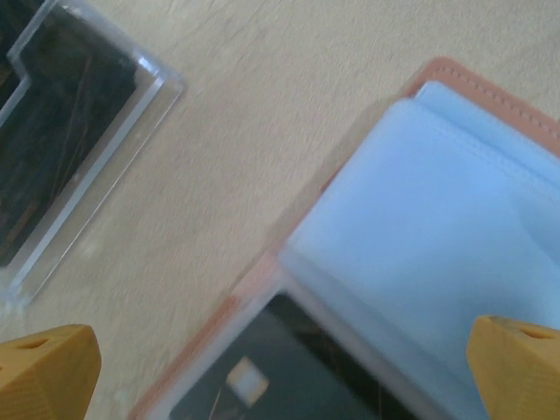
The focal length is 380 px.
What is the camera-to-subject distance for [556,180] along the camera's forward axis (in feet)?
0.335

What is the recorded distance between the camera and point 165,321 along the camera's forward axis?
0.130 meters

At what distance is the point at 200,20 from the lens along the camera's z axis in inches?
5.45

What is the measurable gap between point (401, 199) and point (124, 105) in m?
0.101

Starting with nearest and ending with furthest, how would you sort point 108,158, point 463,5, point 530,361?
point 530,361 < point 463,5 < point 108,158

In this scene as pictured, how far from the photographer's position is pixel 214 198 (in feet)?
0.428

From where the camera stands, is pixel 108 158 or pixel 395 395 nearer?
pixel 395 395

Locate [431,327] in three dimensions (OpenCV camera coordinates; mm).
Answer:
(40, 31, 100)

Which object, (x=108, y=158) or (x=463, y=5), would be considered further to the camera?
(x=108, y=158)

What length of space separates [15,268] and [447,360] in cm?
14.9

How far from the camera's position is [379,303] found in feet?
0.345

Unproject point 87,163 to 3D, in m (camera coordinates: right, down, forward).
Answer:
(-0.071, -0.017, 0.136)

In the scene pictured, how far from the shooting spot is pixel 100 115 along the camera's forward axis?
0.425ft

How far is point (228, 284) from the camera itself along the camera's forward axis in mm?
126

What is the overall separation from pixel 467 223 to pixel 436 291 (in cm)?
2.0

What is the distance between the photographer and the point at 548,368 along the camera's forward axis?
0.224ft

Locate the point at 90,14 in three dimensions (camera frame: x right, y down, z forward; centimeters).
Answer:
(-7.8, -8.1, 15.0)

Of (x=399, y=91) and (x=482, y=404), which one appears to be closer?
(x=482, y=404)

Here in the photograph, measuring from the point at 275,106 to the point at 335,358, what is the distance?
3.26 inches

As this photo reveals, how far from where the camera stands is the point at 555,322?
0.305ft

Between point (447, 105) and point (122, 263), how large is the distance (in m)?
0.121

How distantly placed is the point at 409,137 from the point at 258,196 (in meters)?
0.052

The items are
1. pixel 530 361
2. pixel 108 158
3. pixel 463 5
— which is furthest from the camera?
pixel 108 158
